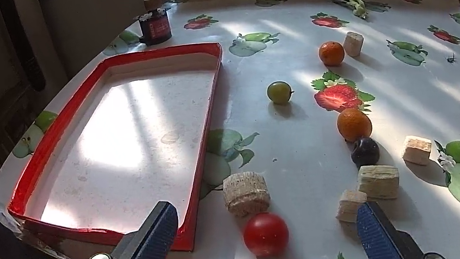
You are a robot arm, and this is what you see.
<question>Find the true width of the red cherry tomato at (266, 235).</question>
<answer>1.2 in</answer>
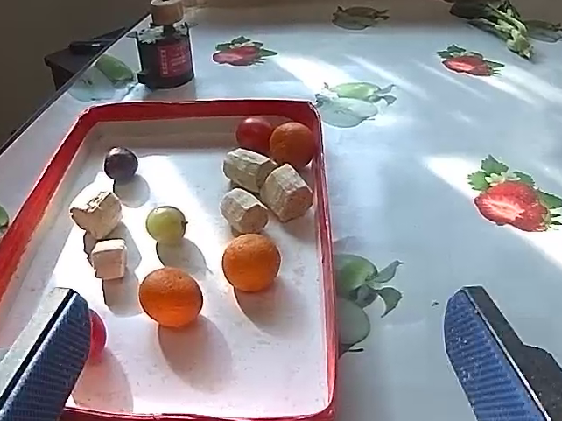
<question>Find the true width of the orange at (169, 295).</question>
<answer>1.4 in</answer>
